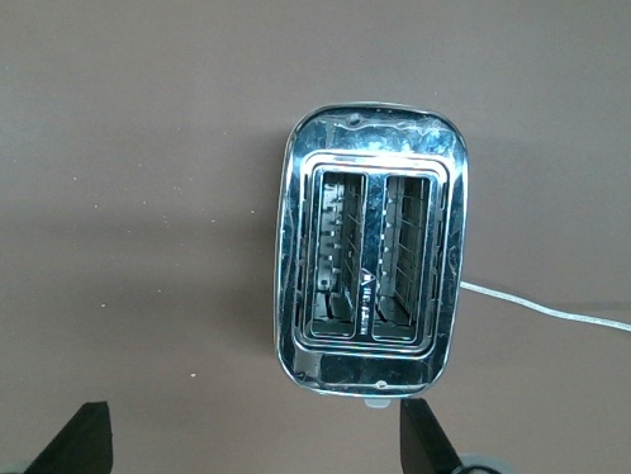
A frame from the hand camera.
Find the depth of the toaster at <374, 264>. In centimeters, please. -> roughly 41.4cm
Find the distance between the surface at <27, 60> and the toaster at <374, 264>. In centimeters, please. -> roughly 47.5cm
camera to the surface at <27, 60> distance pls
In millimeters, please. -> roughly 555mm
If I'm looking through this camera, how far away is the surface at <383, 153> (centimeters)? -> roughly 39.6cm
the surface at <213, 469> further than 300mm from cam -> yep
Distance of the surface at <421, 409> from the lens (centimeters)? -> roughly 13.7cm
